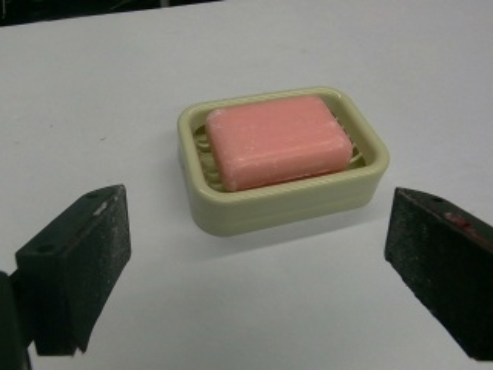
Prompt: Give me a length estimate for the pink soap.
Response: roughly 0.076 meters

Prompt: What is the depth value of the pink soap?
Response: roughly 0.189 meters

